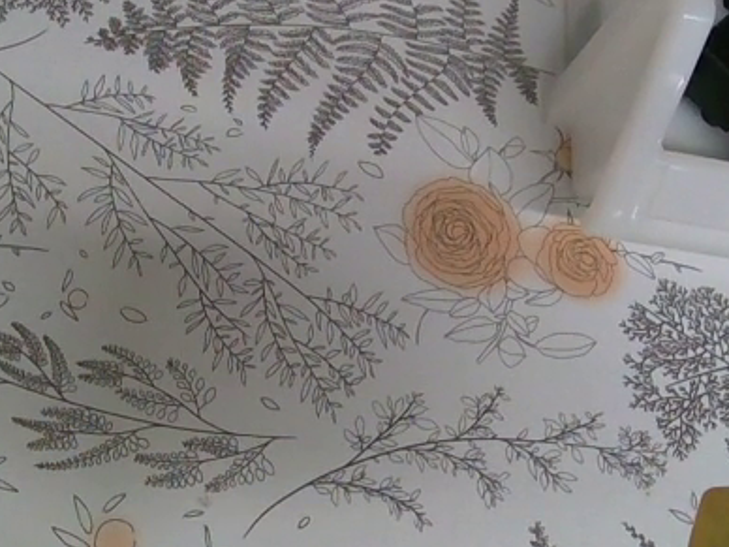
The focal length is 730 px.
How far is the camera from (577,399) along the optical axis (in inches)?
9.20

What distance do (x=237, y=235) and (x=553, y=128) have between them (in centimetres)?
12.1

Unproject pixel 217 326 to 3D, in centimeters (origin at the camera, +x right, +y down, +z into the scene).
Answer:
(-4.4, 1.6, 21.5)

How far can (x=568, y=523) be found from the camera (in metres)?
0.220

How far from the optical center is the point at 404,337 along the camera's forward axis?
0.745ft

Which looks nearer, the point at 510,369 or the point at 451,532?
the point at 451,532

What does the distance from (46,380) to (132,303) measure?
3.2 cm

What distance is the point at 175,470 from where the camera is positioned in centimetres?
19.9

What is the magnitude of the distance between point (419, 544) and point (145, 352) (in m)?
0.095

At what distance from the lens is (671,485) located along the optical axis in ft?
0.759

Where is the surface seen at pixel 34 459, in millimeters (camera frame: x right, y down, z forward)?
(-89, 50, 191)

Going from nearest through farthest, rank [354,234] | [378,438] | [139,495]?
[139,495], [378,438], [354,234]

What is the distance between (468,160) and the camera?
10.01 inches

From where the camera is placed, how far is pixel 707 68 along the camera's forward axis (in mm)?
264

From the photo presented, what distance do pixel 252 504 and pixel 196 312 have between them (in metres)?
0.057

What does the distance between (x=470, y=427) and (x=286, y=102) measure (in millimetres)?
121

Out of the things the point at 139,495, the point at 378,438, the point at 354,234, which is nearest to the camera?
the point at 139,495

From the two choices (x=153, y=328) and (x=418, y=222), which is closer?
(x=153, y=328)

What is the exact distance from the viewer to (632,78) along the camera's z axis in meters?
0.209

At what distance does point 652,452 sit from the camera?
23.4cm

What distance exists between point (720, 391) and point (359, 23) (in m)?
0.175

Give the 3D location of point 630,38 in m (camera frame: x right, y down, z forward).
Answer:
(0.076, -0.067, 0.213)
